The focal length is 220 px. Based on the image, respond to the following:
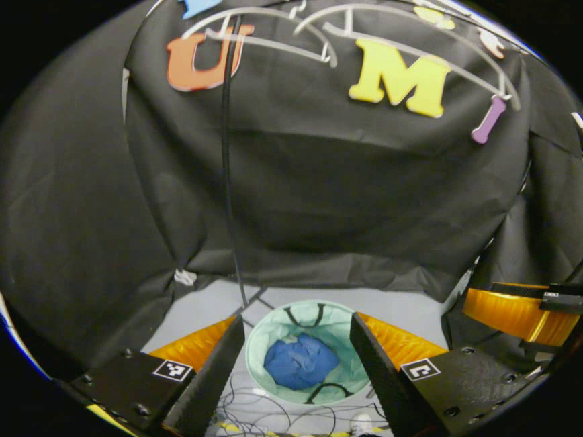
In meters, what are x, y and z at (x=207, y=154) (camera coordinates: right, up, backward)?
(-0.277, 0.242, -0.640)

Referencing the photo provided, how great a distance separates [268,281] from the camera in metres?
1.059

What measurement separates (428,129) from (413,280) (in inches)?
29.60

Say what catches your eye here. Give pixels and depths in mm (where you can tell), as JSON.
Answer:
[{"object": "blue garment", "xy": [301, 362], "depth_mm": 398}, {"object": "pale green hamper", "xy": [262, 330]}]

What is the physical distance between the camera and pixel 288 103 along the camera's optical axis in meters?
0.521

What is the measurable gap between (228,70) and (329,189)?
0.508 metres

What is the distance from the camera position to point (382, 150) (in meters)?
0.574

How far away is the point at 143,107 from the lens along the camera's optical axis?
19.40 inches

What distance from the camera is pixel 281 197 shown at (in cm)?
73.7

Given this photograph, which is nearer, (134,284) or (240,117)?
(240,117)

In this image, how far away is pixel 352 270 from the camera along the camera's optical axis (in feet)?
3.018

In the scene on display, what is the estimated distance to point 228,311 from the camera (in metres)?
0.922

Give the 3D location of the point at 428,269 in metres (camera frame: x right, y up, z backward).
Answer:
(0.639, -0.265, -0.827)

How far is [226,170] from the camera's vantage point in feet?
1.498

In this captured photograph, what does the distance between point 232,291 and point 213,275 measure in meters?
0.134

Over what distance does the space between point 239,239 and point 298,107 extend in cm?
65.2

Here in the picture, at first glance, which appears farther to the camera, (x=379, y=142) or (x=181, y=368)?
(x=379, y=142)

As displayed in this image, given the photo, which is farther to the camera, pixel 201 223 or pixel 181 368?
pixel 201 223
